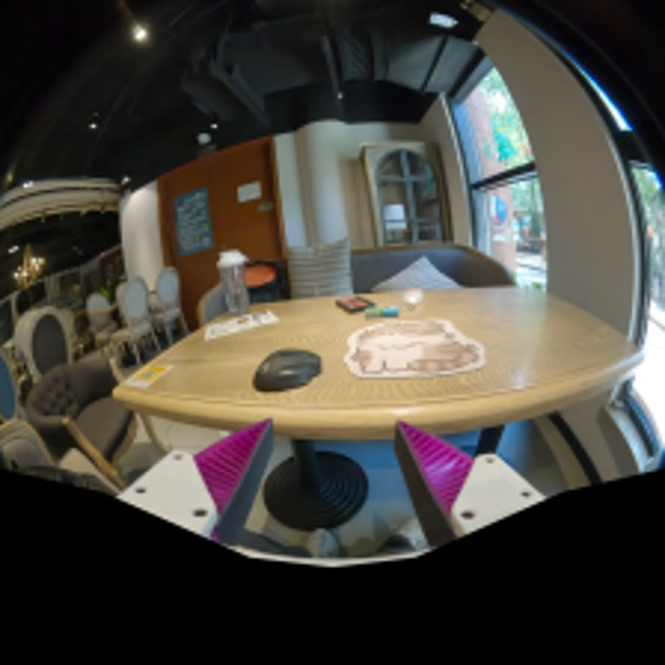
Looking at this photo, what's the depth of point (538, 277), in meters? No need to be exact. 1.36 m.
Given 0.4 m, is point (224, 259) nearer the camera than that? No.
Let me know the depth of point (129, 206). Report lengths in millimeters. 2773 mm.
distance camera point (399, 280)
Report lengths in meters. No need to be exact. 1.60 m.
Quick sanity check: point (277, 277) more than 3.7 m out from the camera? No.
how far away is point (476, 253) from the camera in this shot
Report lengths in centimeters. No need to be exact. 150 cm.
